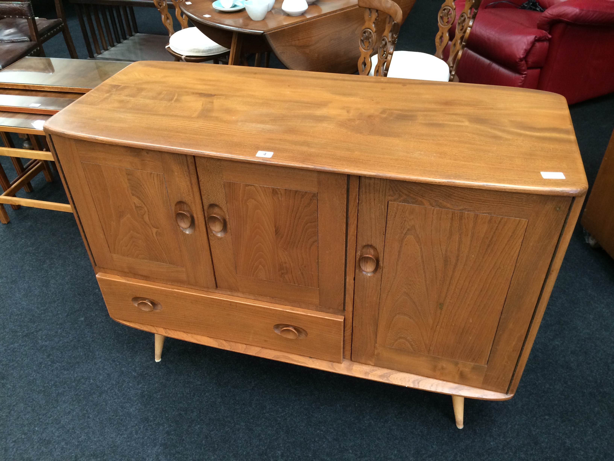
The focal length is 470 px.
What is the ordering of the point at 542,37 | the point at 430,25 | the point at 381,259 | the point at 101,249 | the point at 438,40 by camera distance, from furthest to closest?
the point at 430,25, the point at 542,37, the point at 438,40, the point at 101,249, the point at 381,259

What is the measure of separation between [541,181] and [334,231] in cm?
41

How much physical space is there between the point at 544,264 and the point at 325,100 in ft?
2.05

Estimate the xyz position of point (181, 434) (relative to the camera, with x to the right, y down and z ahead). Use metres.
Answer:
(-0.35, 0.57, 1.31)

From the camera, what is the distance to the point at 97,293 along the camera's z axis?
5.75 ft

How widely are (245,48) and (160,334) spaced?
163cm

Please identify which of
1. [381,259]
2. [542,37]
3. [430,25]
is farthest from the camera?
[430,25]

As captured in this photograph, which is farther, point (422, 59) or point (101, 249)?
point (422, 59)

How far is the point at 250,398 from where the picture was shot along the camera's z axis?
55.1 inches

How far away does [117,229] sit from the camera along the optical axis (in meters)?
1.20

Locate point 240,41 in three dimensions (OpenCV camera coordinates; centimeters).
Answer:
(-32, -92, 227)

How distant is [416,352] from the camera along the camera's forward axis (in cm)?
113

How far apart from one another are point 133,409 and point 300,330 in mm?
593

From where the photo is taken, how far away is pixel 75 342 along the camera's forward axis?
5.17ft

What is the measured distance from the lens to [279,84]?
1.25 meters

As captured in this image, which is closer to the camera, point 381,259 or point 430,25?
point 381,259

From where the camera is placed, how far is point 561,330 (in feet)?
5.11

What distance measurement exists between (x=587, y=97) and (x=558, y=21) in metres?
0.58

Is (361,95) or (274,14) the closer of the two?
(361,95)

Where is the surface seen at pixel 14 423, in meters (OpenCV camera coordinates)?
(-0.84, 0.56, 1.35)

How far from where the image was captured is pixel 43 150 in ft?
6.03

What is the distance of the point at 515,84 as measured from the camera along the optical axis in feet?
8.43

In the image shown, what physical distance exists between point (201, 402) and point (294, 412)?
0.28 m
